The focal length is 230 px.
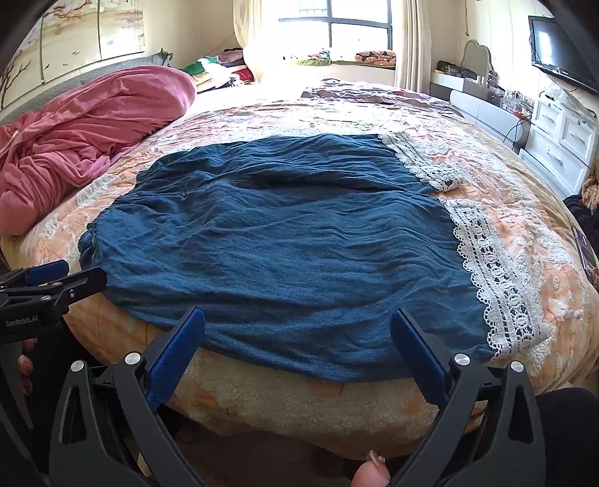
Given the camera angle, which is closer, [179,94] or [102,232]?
[102,232]

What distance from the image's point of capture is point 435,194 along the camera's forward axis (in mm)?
262

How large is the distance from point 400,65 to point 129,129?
9.122 ft

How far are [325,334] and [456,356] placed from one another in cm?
8.2

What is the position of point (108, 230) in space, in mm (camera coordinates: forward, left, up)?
(191, 210, 18)

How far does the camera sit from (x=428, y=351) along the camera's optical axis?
0.232 feet

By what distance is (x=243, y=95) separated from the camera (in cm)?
105.9

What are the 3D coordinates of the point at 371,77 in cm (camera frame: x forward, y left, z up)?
(215.9, -91.7, 207.3)

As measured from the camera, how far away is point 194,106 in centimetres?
101.4

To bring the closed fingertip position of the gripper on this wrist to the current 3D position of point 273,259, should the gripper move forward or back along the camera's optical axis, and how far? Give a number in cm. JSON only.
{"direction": "forward", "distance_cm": 4.8}

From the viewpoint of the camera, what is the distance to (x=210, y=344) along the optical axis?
0.13 m

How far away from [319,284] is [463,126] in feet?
2.67

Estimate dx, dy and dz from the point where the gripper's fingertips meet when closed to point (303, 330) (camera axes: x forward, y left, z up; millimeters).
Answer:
(4, -3, -15)

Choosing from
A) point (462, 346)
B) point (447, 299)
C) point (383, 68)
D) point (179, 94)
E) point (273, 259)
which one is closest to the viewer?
point (462, 346)

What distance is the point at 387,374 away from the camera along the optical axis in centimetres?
11.4

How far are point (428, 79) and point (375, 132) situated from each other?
8.787 ft

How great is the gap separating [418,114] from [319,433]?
865 mm

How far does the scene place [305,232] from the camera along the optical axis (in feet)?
0.66

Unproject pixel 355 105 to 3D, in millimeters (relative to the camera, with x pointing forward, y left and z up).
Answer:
(681, -204, 493)

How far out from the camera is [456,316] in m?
0.13

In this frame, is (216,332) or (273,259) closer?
(216,332)

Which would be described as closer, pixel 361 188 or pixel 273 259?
pixel 273 259

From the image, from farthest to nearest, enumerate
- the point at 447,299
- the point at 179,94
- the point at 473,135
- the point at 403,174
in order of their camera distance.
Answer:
1. the point at 179,94
2. the point at 473,135
3. the point at 403,174
4. the point at 447,299

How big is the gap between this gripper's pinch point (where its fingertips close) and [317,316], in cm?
1.8

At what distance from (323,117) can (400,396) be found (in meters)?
0.62

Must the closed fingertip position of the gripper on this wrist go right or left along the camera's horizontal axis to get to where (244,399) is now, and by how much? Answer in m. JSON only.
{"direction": "left", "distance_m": 0.038}

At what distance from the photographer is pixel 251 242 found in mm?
192
